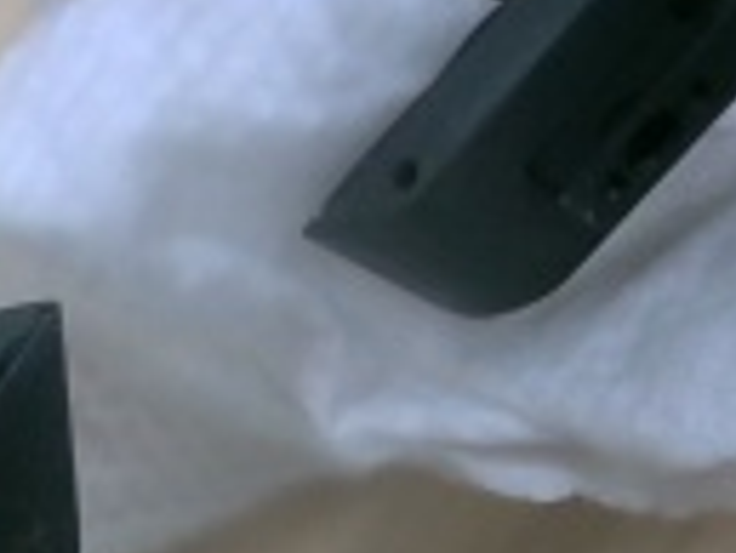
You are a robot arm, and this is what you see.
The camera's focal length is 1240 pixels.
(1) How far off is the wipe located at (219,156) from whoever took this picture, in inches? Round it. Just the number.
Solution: 4
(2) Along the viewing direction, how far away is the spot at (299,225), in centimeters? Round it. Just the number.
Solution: 10
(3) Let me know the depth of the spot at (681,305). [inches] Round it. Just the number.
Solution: 4
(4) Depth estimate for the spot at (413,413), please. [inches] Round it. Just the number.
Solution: 4
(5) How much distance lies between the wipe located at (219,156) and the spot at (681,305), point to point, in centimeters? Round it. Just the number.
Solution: 4
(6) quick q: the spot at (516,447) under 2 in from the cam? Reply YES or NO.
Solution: NO.
